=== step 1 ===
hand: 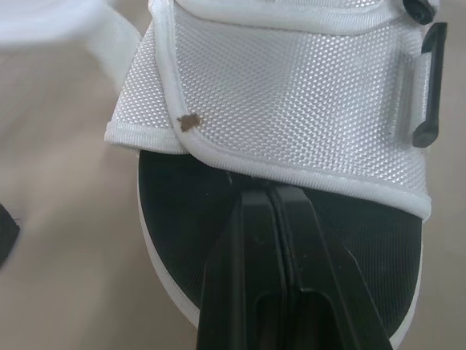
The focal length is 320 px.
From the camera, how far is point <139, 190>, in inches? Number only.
4.1
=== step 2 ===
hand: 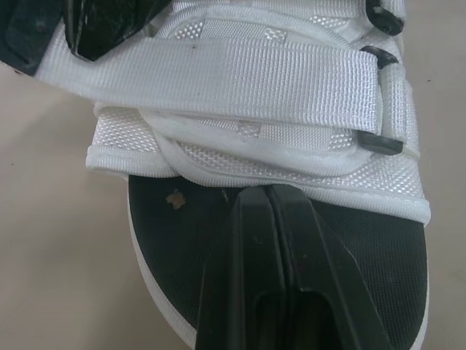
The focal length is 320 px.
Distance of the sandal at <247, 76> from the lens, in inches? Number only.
3.6
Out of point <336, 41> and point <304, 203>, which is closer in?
point <304, 203>
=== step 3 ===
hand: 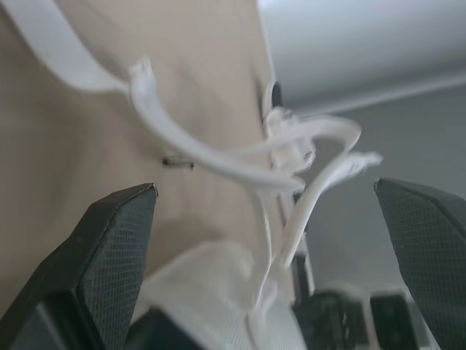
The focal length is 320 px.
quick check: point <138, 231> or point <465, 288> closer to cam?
point <465, 288>
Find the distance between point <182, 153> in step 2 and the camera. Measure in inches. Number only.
3.6
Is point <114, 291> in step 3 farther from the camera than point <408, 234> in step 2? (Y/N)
N
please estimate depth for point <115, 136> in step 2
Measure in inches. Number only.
3.8
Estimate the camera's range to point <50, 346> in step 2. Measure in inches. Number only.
3.9
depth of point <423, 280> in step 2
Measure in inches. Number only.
3.3
